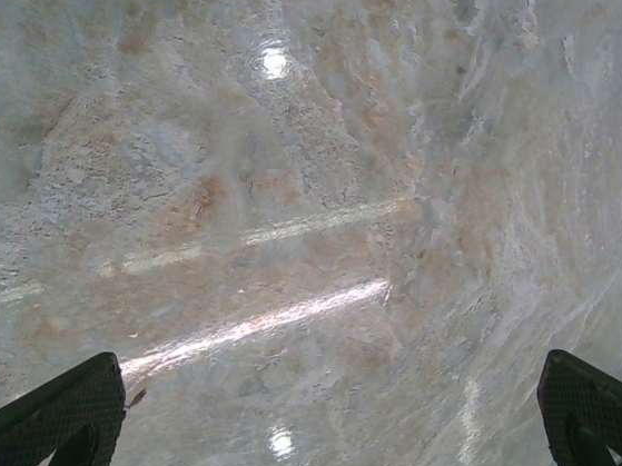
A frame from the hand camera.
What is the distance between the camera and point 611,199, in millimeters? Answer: I'd estimate 289 mm.
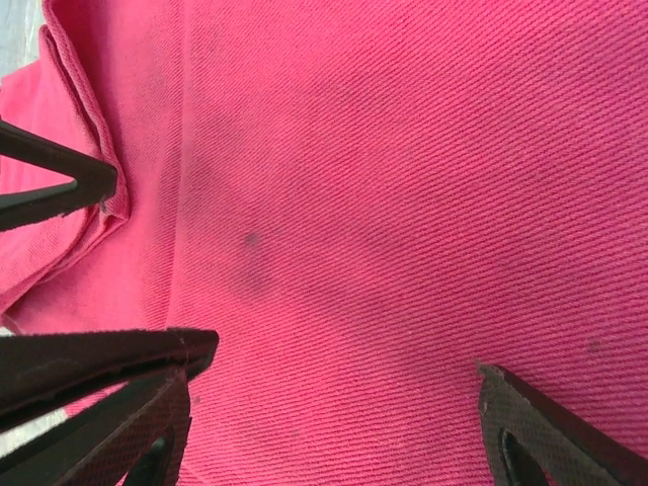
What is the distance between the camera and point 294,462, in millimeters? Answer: I'd estimate 123 mm.
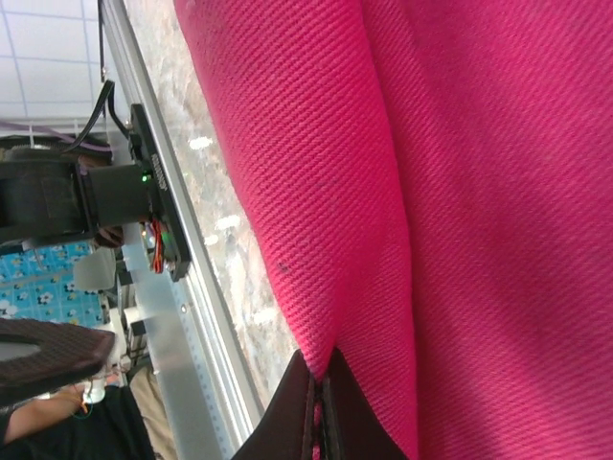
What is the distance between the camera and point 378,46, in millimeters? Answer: I'd estimate 99 mm.
